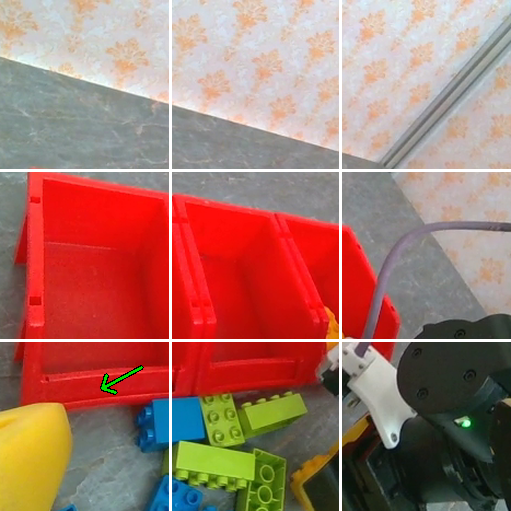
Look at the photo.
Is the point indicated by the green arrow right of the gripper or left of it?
That's left.

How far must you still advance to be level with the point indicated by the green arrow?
Looks like 16.0cm.

